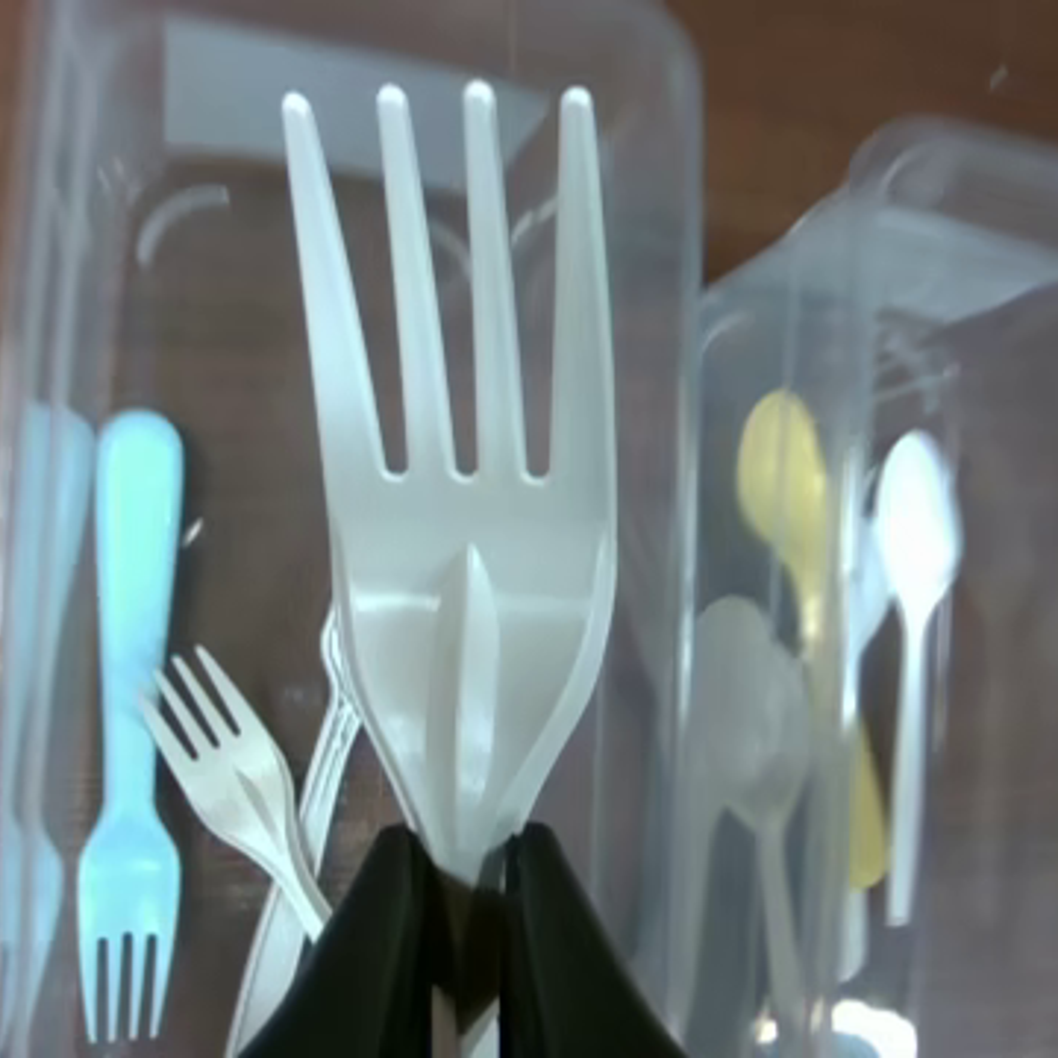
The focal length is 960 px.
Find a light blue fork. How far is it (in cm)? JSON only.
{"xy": [130, 856], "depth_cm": 24.8}
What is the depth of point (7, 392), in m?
0.251
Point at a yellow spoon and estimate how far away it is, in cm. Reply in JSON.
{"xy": [783, 486], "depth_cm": 31.0}
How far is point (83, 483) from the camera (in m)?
0.256
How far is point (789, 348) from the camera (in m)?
0.318
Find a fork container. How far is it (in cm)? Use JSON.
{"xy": [151, 280], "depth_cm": 26.3}
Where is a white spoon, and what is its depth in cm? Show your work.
Position in the image: (921, 524)
Edges: (916, 433), (916, 880)
Span in the image = 880 - 433 = 447 px
Actual span: about 15.7 cm
Depth = focal length * actual span / span in the image = 960 * 15.7 / 447 = 33.7 cm
